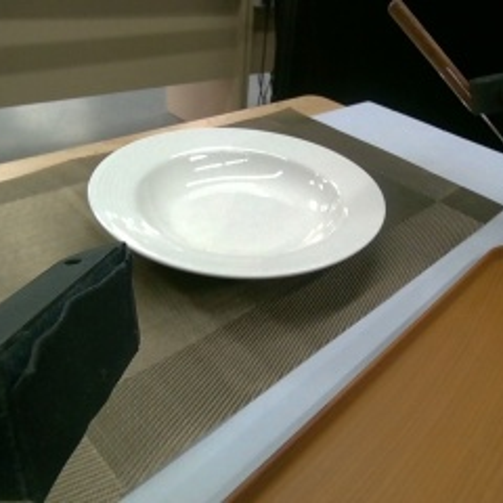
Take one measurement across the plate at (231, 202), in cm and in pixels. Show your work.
Real size ≈ 20.7 cm
Edge pixels: (89, 203), (384, 203)
Apparent size = 384 - 89 = 295 px
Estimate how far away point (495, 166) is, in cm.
52.9
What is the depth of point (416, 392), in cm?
24.6
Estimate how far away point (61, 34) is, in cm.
137.2
